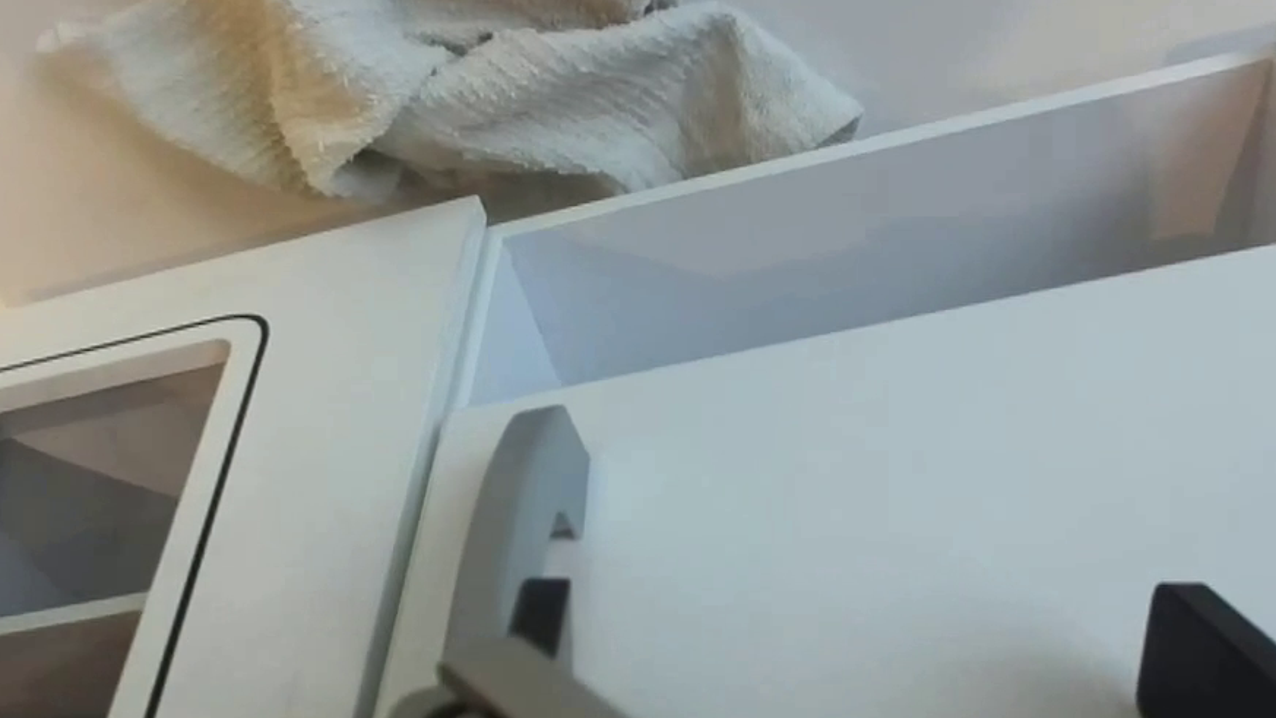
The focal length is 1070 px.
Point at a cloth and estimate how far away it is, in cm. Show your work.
Location: (450, 67)
Opposite edges: (62, 68), (809, 68)
Size in the image = 809 − 62 = 747 px
True size ≈ 25.2 cm
Depth = focal length × true size ÷ size in the image = 1070 × 25.2 ÷ 747 = 36.1 cm
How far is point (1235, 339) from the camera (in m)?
0.222
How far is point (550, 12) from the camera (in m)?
0.333
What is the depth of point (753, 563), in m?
0.211
